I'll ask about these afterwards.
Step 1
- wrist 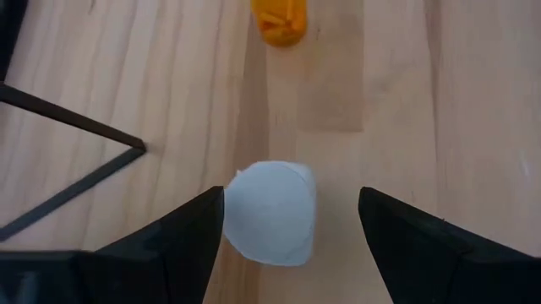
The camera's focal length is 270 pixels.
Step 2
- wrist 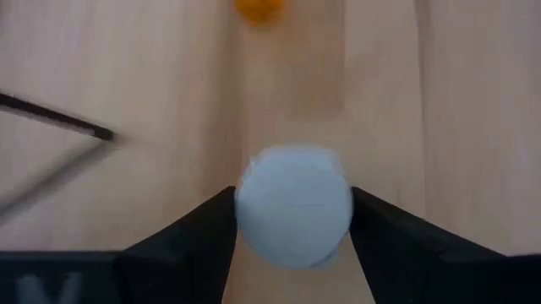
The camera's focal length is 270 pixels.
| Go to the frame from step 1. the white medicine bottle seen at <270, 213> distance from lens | 11 cm. |
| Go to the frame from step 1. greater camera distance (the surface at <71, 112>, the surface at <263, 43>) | The surface at <263, 43>. |
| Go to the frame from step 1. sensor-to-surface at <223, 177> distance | 20 cm. |
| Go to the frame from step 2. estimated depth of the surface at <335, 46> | 18 cm. |
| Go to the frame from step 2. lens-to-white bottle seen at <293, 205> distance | 9 cm. |
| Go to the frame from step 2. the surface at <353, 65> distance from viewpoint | 18 cm. |
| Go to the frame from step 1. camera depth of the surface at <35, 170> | 24 cm. |
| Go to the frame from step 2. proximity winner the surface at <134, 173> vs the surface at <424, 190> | The surface at <424, 190>. |
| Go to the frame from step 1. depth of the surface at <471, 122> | 18 cm. |
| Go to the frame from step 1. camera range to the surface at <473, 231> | 17 cm. |
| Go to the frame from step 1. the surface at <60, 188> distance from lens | 23 cm. |
